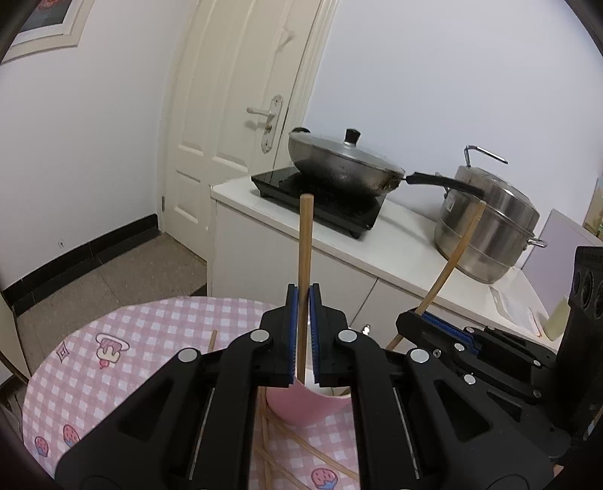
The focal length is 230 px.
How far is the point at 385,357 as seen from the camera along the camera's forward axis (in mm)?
66

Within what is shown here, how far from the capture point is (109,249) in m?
1.147

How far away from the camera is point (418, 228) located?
64.0cm

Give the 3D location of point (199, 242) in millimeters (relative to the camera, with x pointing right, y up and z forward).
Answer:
(-657, -61, 1369)

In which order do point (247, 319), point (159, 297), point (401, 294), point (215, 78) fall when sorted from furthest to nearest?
1. point (159, 297)
2. point (215, 78)
3. point (401, 294)
4. point (247, 319)

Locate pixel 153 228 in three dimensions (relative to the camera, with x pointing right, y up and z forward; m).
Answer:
(-1.118, 0.029, 1.484)

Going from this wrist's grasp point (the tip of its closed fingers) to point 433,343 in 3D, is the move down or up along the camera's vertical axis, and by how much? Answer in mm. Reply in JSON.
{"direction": "down", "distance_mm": 29}

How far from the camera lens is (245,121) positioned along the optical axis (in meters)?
0.945

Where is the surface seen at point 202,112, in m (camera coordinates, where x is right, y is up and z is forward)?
(-0.525, 0.624, 1.023)

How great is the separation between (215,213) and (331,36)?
790mm

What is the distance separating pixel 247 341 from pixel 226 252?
0.488 metres

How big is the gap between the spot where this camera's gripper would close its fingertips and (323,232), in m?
0.324

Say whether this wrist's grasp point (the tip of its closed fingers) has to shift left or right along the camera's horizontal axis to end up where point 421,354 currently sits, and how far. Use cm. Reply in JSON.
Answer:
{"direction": "right", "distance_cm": 4.0}

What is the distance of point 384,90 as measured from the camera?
26.54 inches

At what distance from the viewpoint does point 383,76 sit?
0.655 m

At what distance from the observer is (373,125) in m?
0.741

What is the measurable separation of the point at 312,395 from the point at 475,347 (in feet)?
0.383

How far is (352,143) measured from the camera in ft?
1.872

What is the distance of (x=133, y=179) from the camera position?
118.4cm

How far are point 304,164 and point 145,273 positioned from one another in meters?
1.181

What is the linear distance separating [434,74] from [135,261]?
5.827 ft

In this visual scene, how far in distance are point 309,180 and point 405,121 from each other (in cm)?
44.1

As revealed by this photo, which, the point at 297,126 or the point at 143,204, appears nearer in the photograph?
the point at 297,126

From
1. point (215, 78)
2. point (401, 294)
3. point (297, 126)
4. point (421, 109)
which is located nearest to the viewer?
point (401, 294)

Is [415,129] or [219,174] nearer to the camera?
[415,129]

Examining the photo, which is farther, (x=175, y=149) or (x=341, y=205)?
(x=175, y=149)

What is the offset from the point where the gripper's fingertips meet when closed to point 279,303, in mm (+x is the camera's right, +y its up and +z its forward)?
(-55, -130, 389)
